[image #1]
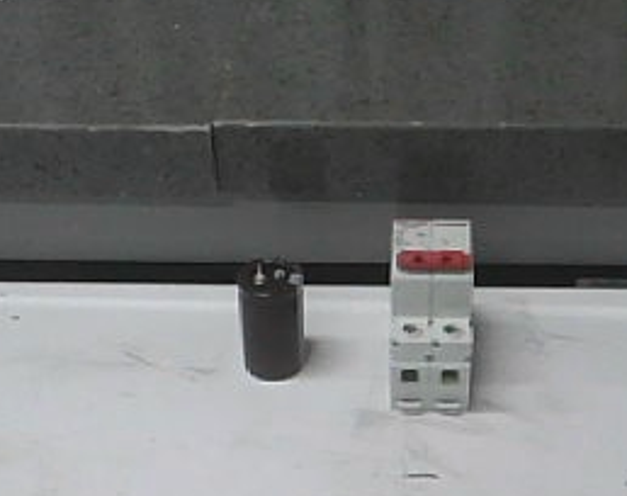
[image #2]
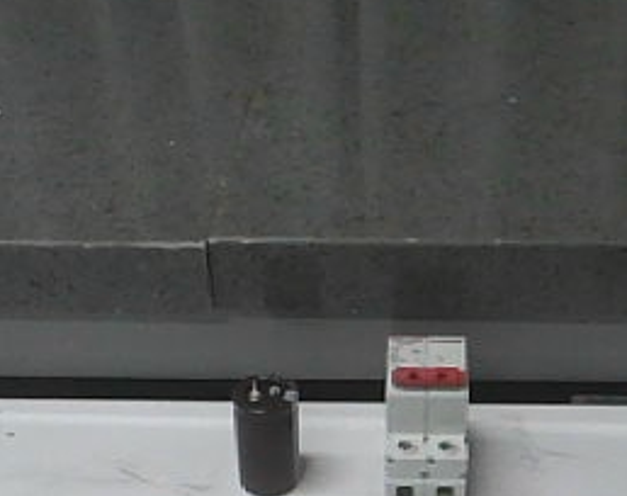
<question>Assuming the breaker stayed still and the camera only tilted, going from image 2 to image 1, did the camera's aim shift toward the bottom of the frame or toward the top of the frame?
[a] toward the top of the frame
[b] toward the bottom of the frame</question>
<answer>b</answer>
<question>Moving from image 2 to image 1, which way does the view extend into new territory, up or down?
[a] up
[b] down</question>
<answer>b</answer>
